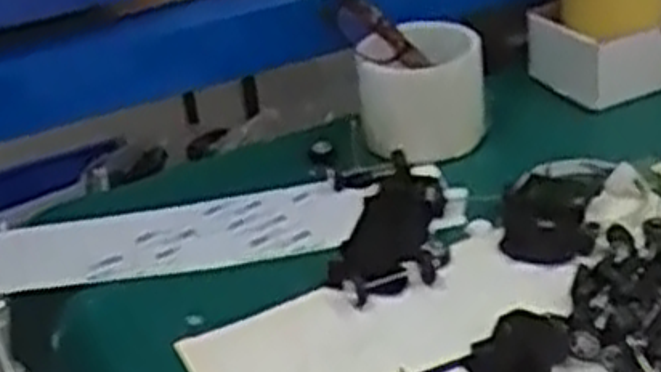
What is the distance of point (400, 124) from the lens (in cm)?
73.8

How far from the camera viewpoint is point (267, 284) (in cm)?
64.1

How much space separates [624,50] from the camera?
0.795 m

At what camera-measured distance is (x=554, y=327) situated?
0.562m

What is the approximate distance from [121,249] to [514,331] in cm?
26.8

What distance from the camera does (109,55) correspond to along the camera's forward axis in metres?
0.758

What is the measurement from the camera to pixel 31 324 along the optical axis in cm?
68.0

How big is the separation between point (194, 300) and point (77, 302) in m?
0.074

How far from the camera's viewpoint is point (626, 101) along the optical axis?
811mm

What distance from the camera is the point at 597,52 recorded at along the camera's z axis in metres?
0.791

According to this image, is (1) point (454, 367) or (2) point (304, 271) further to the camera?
(2) point (304, 271)

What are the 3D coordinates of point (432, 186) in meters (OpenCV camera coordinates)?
(0.066, 0.001, 0.703)

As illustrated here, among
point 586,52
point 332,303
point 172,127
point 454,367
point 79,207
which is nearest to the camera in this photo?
point 454,367

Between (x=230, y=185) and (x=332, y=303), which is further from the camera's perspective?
(x=230, y=185)

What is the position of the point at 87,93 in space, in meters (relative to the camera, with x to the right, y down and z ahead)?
(-0.169, -0.064, 0.759)

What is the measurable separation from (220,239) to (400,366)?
0.181 meters

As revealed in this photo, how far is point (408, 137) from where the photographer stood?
0.736 meters

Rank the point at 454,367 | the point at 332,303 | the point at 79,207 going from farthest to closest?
the point at 79,207 > the point at 332,303 > the point at 454,367

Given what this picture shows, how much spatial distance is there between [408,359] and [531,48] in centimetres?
36.7

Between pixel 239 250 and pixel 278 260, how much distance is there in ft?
0.110

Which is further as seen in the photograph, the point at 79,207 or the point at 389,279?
the point at 79,207

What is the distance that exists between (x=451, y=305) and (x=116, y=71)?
307mm

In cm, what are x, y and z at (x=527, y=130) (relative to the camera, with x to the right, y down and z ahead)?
(14.9, -4.2, 81.5)
